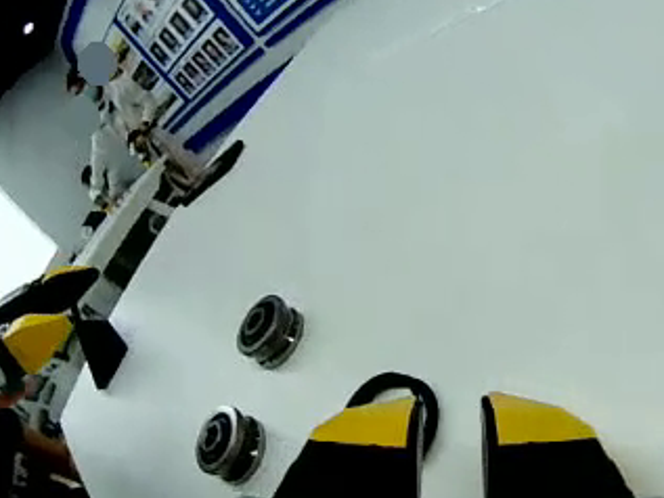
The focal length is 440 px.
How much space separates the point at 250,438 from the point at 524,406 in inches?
6.28

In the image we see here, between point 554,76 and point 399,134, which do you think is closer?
point 554,76

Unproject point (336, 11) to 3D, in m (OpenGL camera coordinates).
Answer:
(-0.037, 1.363, -2.323)

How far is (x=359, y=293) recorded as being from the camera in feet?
0.788

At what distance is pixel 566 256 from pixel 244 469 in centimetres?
18.4

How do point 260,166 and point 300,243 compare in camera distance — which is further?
point 260,166

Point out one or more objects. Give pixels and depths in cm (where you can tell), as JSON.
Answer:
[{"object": "wheels", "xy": [227, 444], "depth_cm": 20.7}, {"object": "rings", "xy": [409, 383]}]

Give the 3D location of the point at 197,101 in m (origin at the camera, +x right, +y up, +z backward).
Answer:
(-1.163, 1.156, -3.430)

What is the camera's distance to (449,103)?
305 mm

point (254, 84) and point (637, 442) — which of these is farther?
point (254, 84)

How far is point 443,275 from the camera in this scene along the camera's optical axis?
20.2 centimetres

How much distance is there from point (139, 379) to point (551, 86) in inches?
17.70

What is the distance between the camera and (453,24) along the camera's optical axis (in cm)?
42.3

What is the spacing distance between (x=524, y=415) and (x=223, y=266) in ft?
1.210

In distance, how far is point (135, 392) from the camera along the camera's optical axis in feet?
1.335

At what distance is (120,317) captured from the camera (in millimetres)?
647

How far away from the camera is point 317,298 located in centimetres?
26.8

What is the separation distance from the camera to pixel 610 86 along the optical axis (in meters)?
0.187
